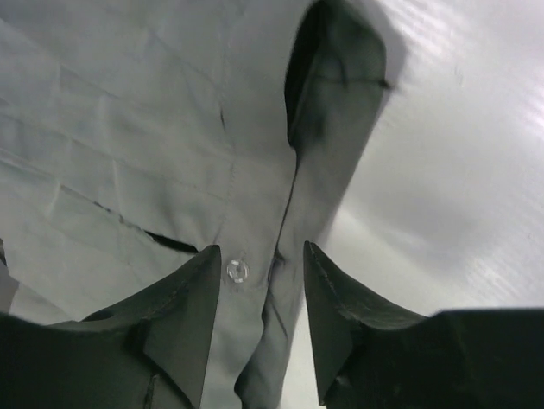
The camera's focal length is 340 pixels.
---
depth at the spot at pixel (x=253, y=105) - 19cm
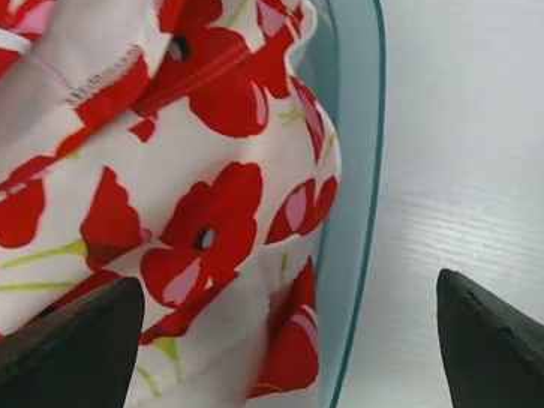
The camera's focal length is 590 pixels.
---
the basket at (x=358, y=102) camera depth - 26cm
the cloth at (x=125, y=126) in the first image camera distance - 25cm
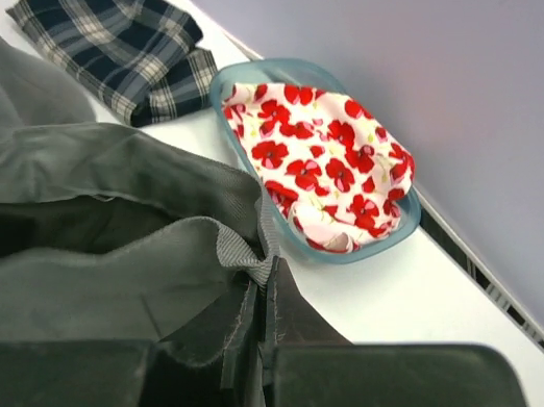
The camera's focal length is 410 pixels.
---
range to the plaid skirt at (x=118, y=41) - 68cm
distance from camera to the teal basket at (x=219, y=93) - 62cm
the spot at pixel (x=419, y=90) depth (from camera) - 63cm
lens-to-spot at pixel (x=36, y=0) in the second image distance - 22cm
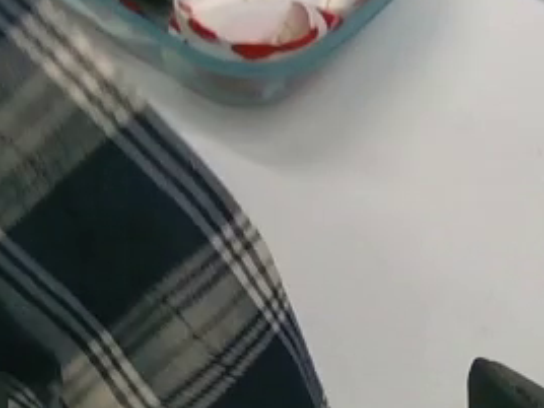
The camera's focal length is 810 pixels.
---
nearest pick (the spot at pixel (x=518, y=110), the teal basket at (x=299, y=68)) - The teal basket at (x=299, y=68)
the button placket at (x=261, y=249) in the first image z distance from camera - 22cm
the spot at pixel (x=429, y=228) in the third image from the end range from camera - 26cm
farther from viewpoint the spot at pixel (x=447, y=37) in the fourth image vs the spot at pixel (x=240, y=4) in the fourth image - The spot at pixel (x=447, y=37) in the fourth image
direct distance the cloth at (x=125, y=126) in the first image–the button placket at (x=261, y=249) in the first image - 14cm
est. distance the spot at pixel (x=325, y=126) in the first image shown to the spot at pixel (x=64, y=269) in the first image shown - 33cm
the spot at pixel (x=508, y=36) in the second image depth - 26cm
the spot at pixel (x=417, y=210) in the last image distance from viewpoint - 57cm
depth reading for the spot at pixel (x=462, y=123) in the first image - 15cm
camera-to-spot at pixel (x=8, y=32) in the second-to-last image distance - 68cm
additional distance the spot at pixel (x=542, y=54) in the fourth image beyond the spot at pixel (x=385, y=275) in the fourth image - 9cm
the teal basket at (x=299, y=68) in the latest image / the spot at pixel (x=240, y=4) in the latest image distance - 5cm
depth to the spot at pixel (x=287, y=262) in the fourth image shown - 54cm
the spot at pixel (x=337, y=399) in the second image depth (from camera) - 26cm
